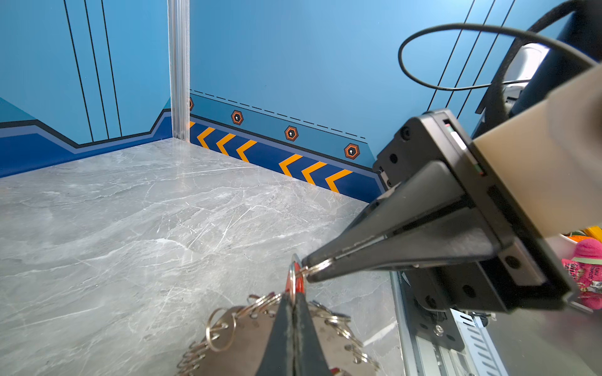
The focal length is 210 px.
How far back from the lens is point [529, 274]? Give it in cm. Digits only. 9.4
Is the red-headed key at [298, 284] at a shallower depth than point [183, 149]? yes
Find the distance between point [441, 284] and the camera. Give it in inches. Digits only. 5.0
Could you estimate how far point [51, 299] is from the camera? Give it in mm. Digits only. 232
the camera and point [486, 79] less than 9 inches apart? no
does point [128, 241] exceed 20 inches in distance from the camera no
